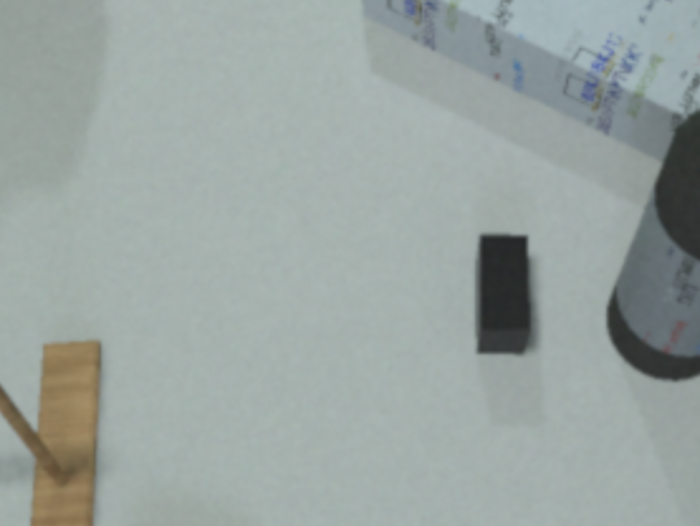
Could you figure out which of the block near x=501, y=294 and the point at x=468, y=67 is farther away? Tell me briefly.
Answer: the point at x=468, y=67
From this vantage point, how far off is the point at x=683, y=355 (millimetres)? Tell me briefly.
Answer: Around 679 mm.
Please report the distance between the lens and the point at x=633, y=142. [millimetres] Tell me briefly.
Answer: The point at x=633, y=142 sits about 781 mm away.
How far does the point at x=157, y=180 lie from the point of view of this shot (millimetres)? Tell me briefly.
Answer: Approximately 783 mm.
